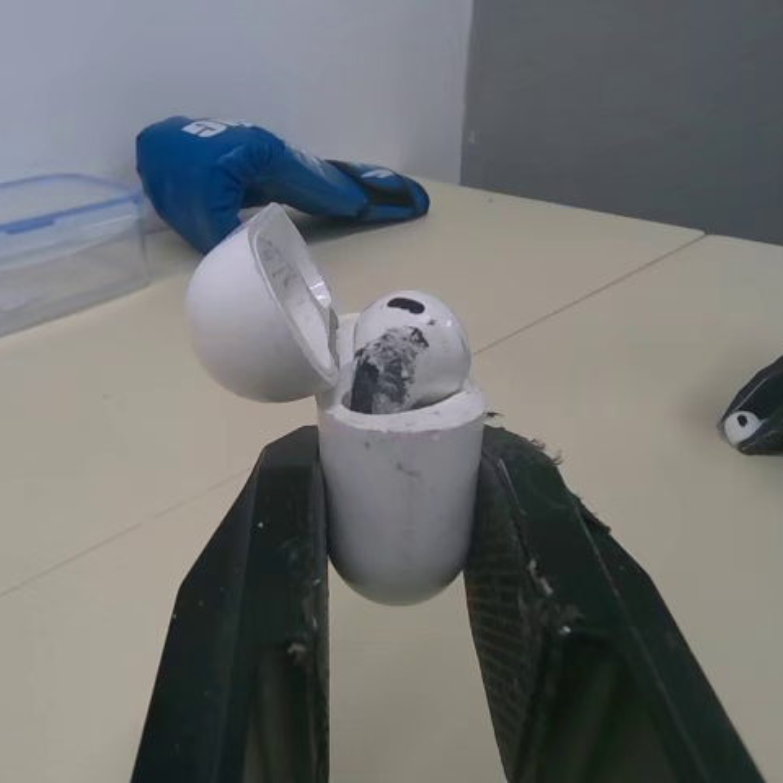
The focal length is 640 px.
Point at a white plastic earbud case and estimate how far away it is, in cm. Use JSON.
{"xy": [269, 338], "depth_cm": 6.7}
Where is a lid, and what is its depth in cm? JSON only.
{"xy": [260, 305], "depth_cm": 6.6}
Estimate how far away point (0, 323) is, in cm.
43.6
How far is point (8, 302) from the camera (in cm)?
43.5
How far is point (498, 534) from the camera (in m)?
0.070
